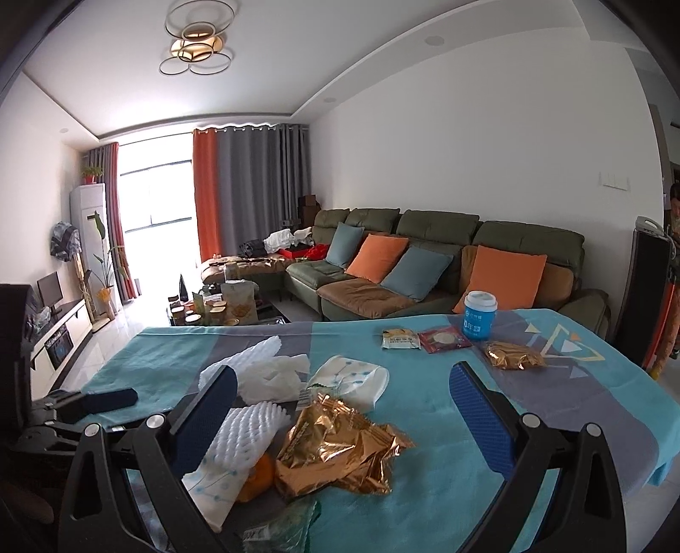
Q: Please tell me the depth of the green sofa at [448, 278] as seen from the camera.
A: 1.54 meters
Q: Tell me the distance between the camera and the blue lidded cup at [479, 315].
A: 0.39 meters
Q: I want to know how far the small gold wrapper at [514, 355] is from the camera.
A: 0.32 meters
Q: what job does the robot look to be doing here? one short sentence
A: It seems to be clearing wrappers and other trash off a table.
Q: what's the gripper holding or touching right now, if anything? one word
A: Nothing
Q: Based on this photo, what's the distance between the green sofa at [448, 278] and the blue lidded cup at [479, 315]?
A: 1.24 meters
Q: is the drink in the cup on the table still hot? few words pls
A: Can't tell from the photo.
